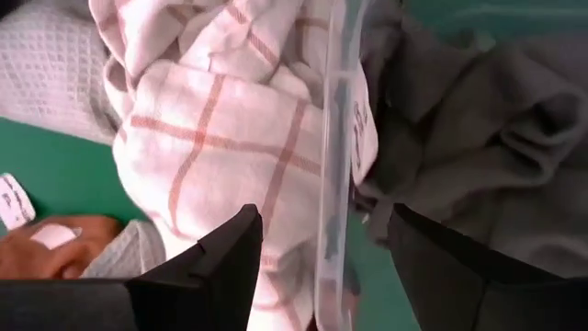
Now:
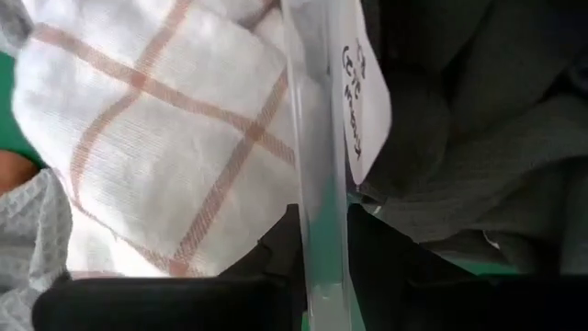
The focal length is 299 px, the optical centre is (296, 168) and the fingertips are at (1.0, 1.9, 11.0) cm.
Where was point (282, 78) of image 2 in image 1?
[297, 113]
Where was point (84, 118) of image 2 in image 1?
[171, 170]
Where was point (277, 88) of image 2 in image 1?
[295, 121]
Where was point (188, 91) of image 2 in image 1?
[235, 137]
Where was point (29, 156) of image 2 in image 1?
[115, 215]
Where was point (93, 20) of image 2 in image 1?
[165, 105]
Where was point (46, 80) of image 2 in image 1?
[141, 151]
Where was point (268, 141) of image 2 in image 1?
[296, 159]
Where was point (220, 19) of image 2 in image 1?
[246, 83]
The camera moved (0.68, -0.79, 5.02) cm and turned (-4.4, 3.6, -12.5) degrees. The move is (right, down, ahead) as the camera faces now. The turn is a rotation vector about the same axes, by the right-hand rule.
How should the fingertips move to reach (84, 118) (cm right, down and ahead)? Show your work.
Match in image 1: (171, 170)
Lens distortion: small
Without the rotation = (171, 170) rotated by (4.4, -3.6, 12.5) degrees = (153, 117)
Parallax in x = 153 - 84 = 69 px
Pixels from centre = 153 - 296 = -143 px
Depth = (focal length · move right - pixels from centre · move ahead) / parallax = (299 · 0.68 - (-143) · 5.02) / 69 = (203.32 - (-717.86)) / 69 = 921.18 / 69 = 13.4 cm
Right of the camera ≈ -9.7 cm
Down from the camera ≈ -2.3 cm
Offset = (right, down, depth) - fingertips = (-9.7, -2.3, 13.4) - (1.0, 1.9, 11.0) = (-10.7, -4.2, 2.4) cm
Is that point where the fingertips would close? no
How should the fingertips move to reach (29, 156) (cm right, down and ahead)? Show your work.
Match in image 1: (115, 215)
Lens distortion: small
Without the rotation = (115, 215) rotated by (4.4, -3.6, 12.5) degrees = (86, 150)
Parallax in x = 86 - 29 = 57 px
Pixels from centre = 86 - 296 = -210 px
Depth = (focal length · move right - pixels from centre · move ahead) / parallax = (299 · 0.68 - (-210) · 5.02) / 57 = (203.32 - (-1054.2)) / 57 = 1257.52 / 57 = 22.1 cm
Right of the camera ≈ -20.1 cm
Down from the camera ≈ -0.9 cm
Offset = (right, down, depth) - fingertips = (-20.1, -0.9, 22.1) - (1.0, 1.9, 11.0) = (-21.1, -2.8, 11.1) cm
Is that point where the fingertips would close? no
